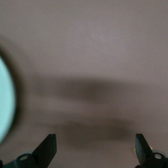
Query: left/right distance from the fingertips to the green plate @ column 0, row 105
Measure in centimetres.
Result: Left: 13.7cm
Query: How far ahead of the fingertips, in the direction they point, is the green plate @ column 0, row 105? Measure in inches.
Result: 1.1in
